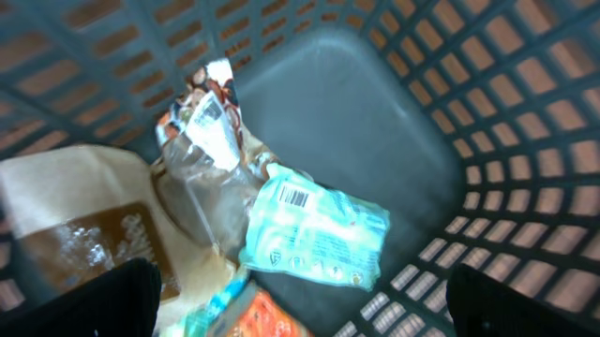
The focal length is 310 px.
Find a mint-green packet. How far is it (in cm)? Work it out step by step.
Location: (317, 229)
Edge pixels: (306, 278), (328, 190)
Span in the image = sqrt((328 - 306)**2 + (278 - 190)**2) = 91 px
Physical span ~ 7.2 cm
Depth = focal length * physical span / span in the image = 310 * 7.2 / 91 = 24.5 cm
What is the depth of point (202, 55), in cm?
22.0
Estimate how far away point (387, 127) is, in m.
0.311
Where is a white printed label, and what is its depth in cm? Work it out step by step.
Location: (209, 130)
Edge pixels: (196, 108), (233, 167)
Span in the image = sqrt((233 - 196)**2 + (167 - 108)**2) = 70 px
Physical span ~ 5.1 cm
Depth = focal length * physical span / span in the image = 310 * 5.1 / 70 = 22.6 cm
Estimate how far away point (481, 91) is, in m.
0.241
